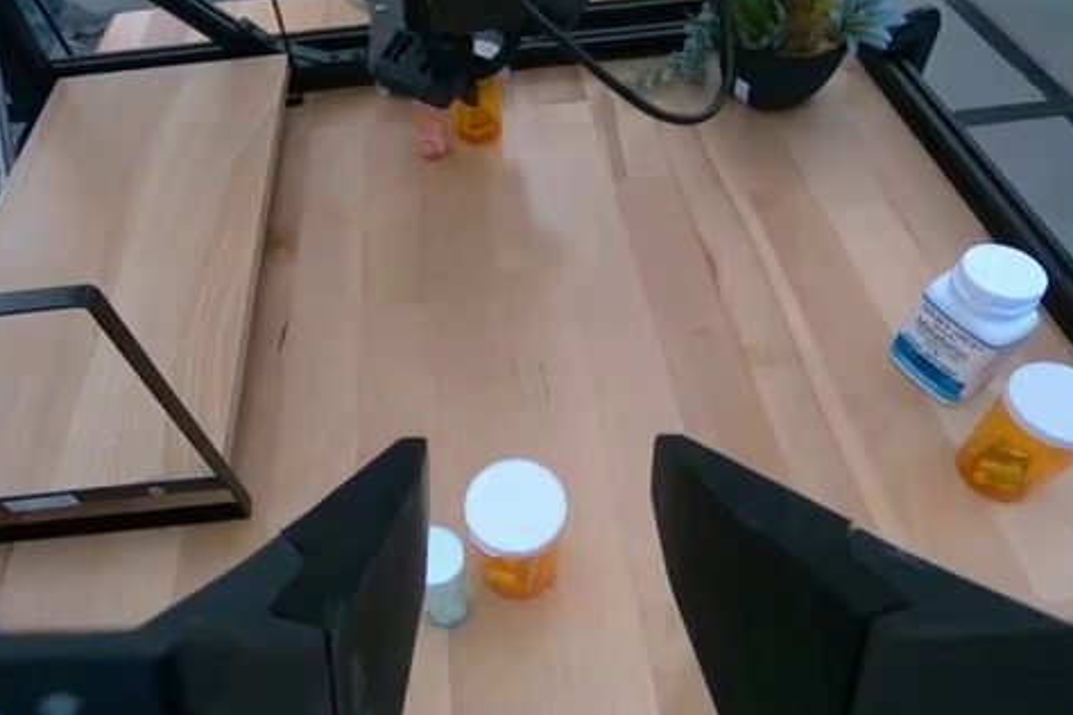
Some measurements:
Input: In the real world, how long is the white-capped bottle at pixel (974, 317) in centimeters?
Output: 8.7 centimetres
